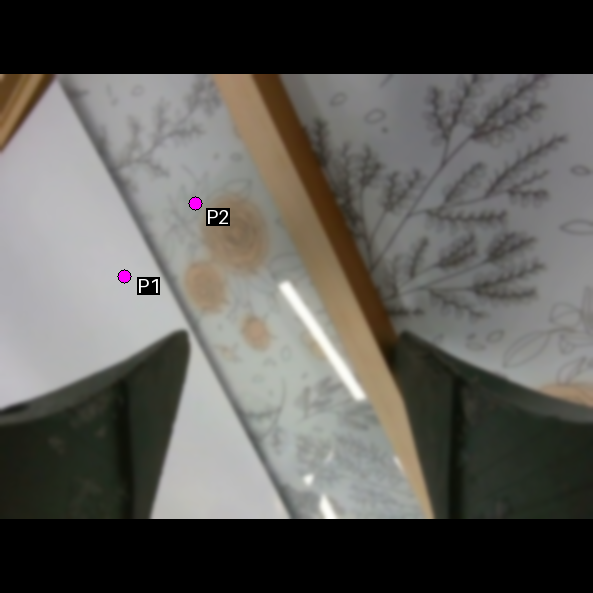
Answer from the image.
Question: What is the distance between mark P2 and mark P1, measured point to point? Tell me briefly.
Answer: Estimated: 87 millimetres.

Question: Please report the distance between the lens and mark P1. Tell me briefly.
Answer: About 235 millimetres.

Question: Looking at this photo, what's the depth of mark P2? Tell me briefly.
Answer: 183 millimetres or so.

